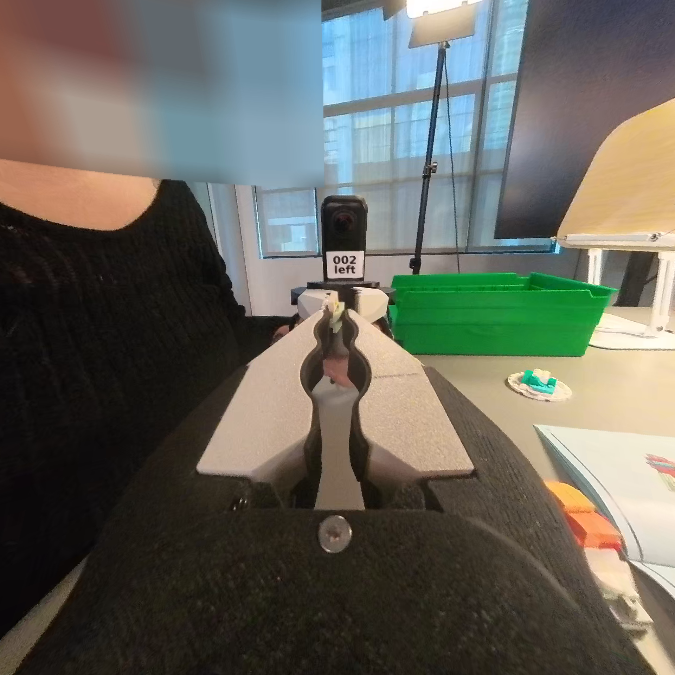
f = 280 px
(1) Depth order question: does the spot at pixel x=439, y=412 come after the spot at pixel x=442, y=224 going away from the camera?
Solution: No.
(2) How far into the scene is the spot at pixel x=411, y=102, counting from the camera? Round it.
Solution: It's 252 centimeters away.
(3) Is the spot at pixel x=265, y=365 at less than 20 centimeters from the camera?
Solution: Yes.
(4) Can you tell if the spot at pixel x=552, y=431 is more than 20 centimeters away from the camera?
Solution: Yes.
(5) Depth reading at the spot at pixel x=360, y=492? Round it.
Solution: That's 21 centimeters.
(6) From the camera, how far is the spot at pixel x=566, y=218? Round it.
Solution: 63 centimeters, roughly.
